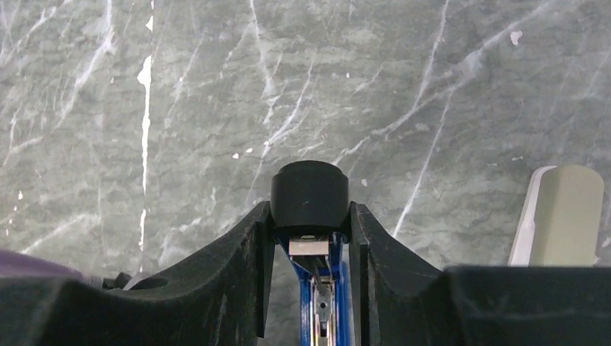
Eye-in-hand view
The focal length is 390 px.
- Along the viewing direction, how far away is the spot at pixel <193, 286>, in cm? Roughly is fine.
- Approximately 8 centimetres.
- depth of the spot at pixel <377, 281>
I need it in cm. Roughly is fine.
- Approximately 8 centimetres.
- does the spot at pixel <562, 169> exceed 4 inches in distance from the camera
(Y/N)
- Y.
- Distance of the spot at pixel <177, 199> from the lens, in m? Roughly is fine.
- Approximately 0.29 metres.
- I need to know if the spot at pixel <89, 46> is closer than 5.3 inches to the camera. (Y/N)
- N.
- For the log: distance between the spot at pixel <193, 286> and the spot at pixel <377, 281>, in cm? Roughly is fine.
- Approximately 4 centimetres.
